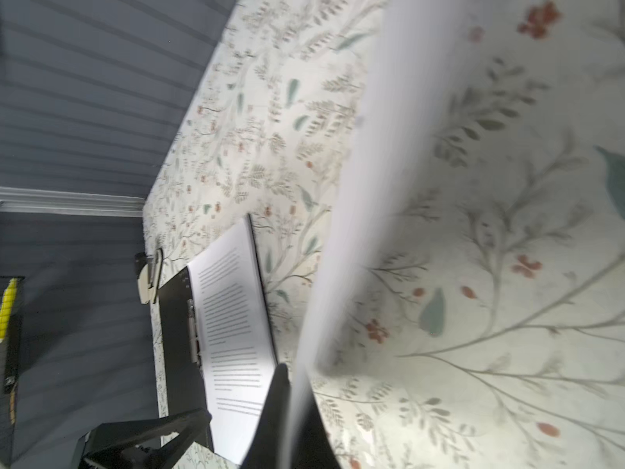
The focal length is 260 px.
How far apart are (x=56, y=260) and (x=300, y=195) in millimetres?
793

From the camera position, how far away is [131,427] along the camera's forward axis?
0.185 meters

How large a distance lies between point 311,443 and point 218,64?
0.512m

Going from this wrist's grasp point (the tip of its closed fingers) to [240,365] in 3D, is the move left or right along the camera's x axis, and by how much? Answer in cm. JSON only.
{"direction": "left", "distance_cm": 9.5}

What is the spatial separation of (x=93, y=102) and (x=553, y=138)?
0.697m

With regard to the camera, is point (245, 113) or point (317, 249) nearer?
point (317, 249)

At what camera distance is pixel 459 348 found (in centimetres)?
18.1

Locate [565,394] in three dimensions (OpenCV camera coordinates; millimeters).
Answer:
(129, 76, 147)

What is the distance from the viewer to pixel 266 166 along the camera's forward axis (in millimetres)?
333

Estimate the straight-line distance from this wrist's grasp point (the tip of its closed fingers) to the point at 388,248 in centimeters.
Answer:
14.4

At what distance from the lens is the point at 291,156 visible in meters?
0.299

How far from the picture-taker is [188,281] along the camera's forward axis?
1.700 ft

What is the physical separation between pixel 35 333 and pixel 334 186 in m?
0.828

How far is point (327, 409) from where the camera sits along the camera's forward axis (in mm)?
261

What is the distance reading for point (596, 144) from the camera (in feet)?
0.455

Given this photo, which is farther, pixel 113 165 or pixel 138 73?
pixel 113 165

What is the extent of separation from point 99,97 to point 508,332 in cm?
70.1

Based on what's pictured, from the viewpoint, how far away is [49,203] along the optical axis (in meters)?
0.679

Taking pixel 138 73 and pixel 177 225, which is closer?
pixel 138 73

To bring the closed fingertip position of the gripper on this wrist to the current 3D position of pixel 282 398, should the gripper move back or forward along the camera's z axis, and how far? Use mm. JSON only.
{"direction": "back", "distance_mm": 20}

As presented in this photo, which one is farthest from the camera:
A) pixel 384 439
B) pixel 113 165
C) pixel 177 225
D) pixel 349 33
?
pixel 113 165

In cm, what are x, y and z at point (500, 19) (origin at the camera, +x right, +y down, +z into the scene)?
(11.2, -12.1, 16.4)

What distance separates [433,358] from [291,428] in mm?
158

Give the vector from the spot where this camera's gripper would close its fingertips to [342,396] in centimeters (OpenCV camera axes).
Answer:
(3.5, 9.1, 15.3)

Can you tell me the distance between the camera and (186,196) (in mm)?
538

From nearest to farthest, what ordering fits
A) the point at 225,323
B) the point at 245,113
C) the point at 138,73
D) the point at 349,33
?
the point at 349,33 → the point at 245,113 → the point at 225,323 → the point at 138,73

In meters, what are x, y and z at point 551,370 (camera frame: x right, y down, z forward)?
(0.126, 0.067, 0.151)
